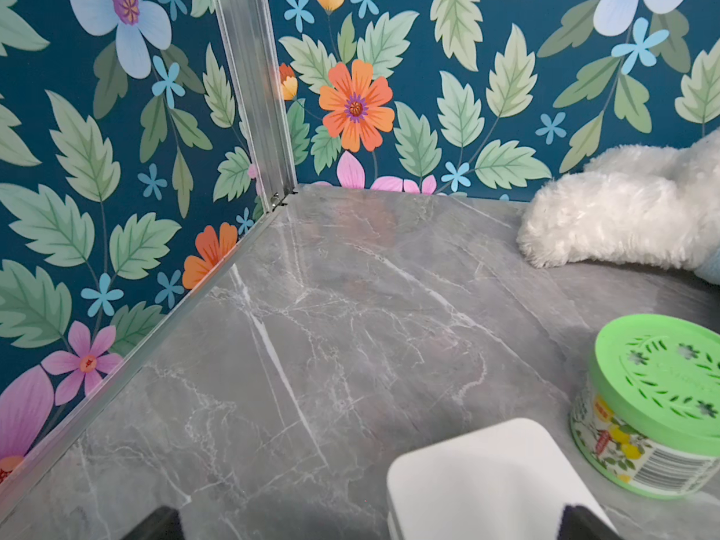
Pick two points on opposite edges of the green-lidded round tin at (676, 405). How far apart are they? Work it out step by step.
Actual size ~ 8.1 cm
Edges: (645, 495), (704, 328)
Size in pixels = sqrt((704 - 645)**2 + (495 - 328)**2) = 177 px
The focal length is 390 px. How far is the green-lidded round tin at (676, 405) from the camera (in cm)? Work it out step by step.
Depth = focal length * actual size / size in pixels = 390 * 8.1 / 177 = 17.8 cm
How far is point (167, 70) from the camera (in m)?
0.353
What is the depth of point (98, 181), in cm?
30.6
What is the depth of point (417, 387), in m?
0.243
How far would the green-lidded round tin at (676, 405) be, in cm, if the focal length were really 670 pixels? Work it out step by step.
Depth = focal length * actual size / size in pixels = 670 * 8.1 / 177 = 30.7 cm
